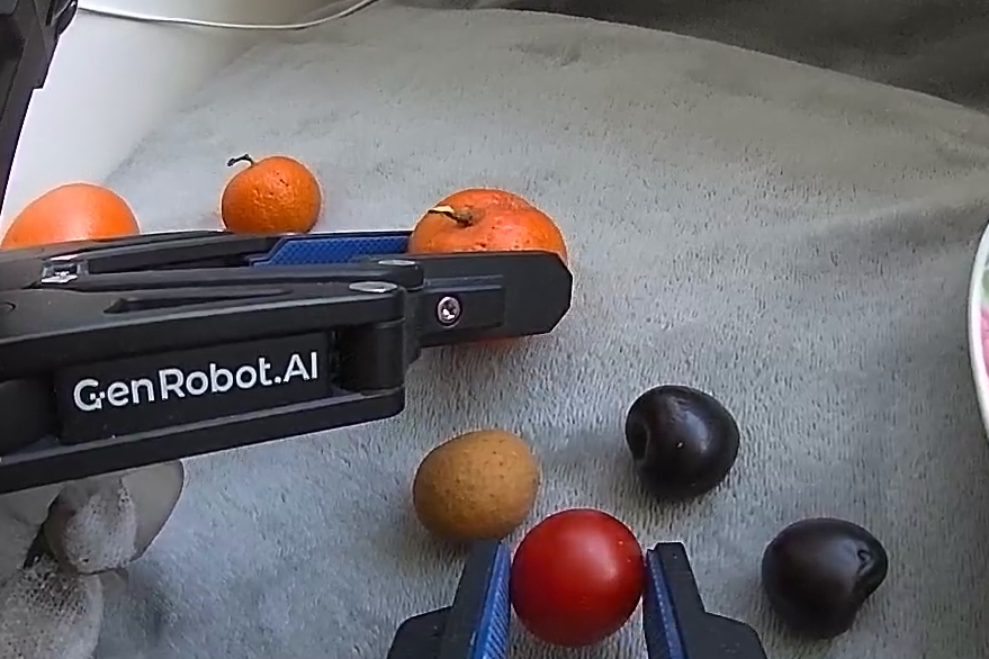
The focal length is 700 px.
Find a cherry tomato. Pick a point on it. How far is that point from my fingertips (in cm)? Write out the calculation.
Where the fingertips would meet: at (574, 578), depth ≈ 12.9 cm
Cherry tomato: at (578, 561), depth ≈ 11.7 cm
Ahead = object depth - fingertip depth = 11.7 - 12.9 = -1.2 cm
Right of the fingertips ≈ 0.1 cm
Down from the fingertips ≈ -0.6 cm
Distance = sqrt(ahead^2 + right^2 + down^2) = sqrt((-1.2)^2 + 0.1^2 + (-0.6)^2) = 1.3 cm
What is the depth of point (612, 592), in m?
0.12
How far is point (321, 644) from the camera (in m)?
0.14
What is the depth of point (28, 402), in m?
0.06
